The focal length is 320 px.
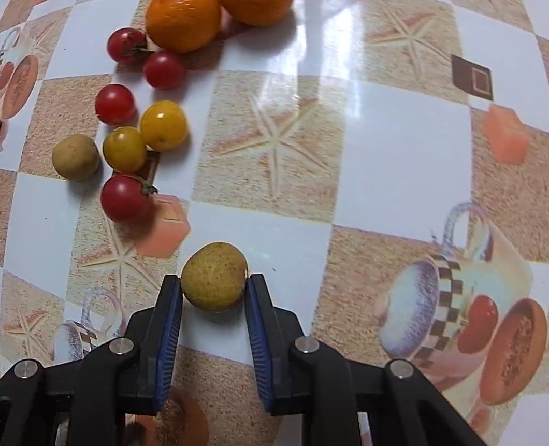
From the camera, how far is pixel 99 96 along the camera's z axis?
0.426ft

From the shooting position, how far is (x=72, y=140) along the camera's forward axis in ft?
0.419

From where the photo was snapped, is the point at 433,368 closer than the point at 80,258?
Yes

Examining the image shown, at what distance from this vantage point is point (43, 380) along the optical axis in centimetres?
5.8

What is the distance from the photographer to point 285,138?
0.444 ft

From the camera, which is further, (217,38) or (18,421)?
(217,38)

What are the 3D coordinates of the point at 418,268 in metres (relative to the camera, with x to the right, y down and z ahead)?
(0.062, 0.019, 0.125)

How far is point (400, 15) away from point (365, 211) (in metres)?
0.105

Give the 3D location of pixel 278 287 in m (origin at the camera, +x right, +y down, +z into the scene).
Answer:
(0.002, 0.027, 0.131)

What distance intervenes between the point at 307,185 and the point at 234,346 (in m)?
0.076

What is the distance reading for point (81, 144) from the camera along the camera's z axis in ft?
0.422

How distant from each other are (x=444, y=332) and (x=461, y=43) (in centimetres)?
13.9

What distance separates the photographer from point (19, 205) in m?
0.152

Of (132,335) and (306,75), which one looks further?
(306,75)

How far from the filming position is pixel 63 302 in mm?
143

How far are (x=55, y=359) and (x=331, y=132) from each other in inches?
7.59

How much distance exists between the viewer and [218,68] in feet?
0.464

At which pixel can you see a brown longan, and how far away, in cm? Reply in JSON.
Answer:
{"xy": [214, 276], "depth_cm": 11.1}
